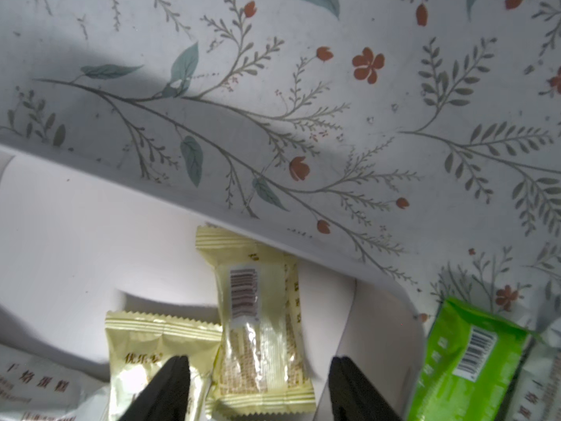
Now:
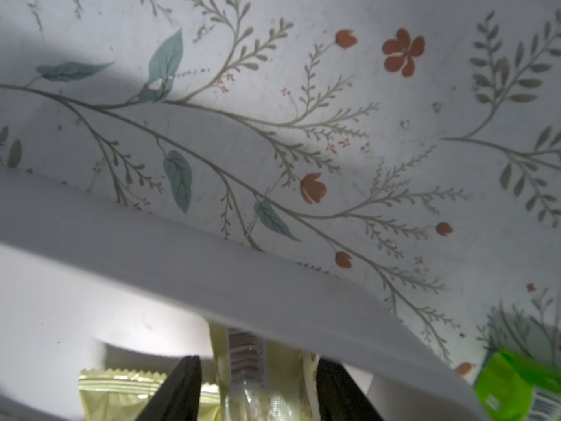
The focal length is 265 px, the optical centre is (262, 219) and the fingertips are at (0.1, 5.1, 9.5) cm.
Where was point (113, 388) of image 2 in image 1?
[133, 327]
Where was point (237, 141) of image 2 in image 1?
[239, 130]
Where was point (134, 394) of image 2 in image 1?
[151, 332]
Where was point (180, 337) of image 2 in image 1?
[190, 287]
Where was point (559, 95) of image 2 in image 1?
[486, 101]
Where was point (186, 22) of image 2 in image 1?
[201, 37]
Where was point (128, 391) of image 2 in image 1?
[145, 330]
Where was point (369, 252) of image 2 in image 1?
[344, 220]
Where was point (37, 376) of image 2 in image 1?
[67, 321]
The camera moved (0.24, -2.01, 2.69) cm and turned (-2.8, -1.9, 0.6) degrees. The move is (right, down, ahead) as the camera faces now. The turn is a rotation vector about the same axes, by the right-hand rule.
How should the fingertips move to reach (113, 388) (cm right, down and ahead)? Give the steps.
Match in image 1: (133, 327)
Lens distortion: small
Without the rotation = (133, 327) rotated by (2.8, 1.9, -0.6) degrees = (147, 312)
Disparity in y = 312 - 388 = -76 px
Pixels from centre = 312 - 219 = 93 px
Depth = (focal length * move down - pixels from centre * move ahead) / disparity = (265 * (-2.01) - 93 * 2.69) / (-76) = (-532.65 - 250.17) / (-76) = -782.82 / (-76) = 10.3 cm
Right of the camera: about -5.8 cm
Down from the camera: about 6.1 cm
From the fingertips = (right, down, depth) - fingertips = (-5.8, 6.1, 10.3) - (0.1, 5.1, 9.5) = (-5.9, 1.0, 0.8) cm
Is that point where the fingertips would close? no
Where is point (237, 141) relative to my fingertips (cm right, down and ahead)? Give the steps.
Match in image 1: (239, 130)
Lens distortion: small, but non-square pixels can throw off triangulation
Depth: about 11.0 cm
Right of the camera: about -1.0 cm
Down from the camera: about -3.0 cm
From the fingertips = (right, down, depth) - fingertips = (-1.0, -3.0, 11.0) - (0.1, 5.1, 9.5) = (-1.1, -8.1, 1.5) cm
Is that point where the fingertips would close? no
